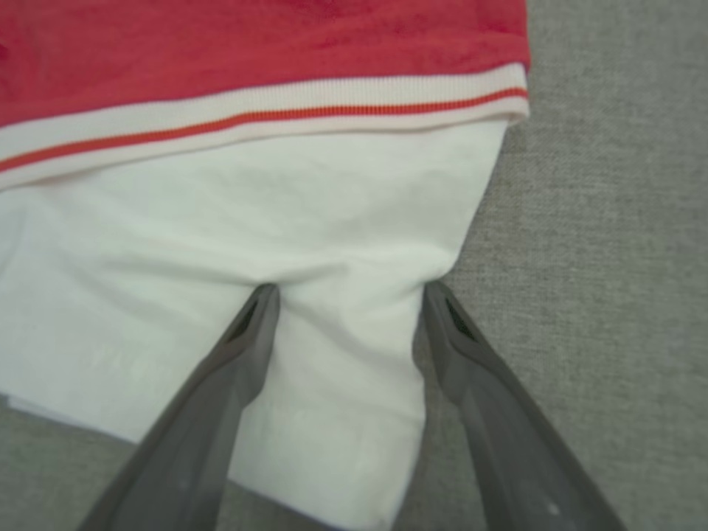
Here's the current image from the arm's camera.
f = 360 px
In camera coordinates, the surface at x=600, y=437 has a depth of 0.084m.
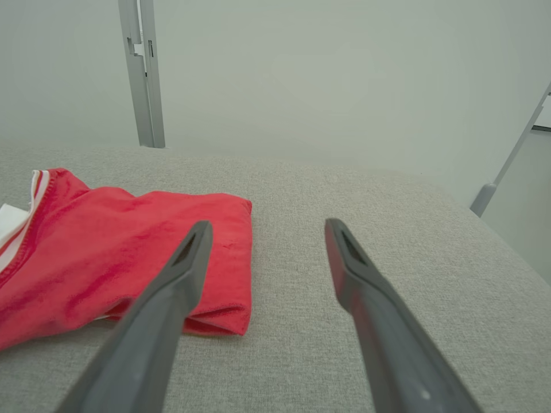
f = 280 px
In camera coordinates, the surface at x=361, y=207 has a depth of 0.377m.
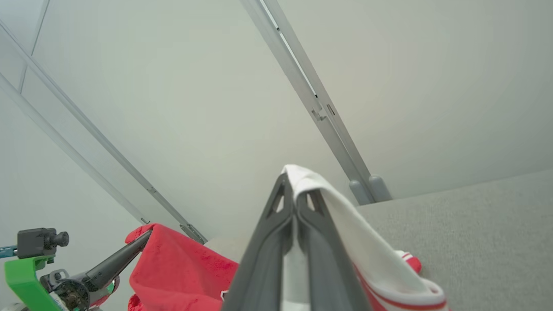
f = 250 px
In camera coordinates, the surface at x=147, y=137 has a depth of 1.087m.
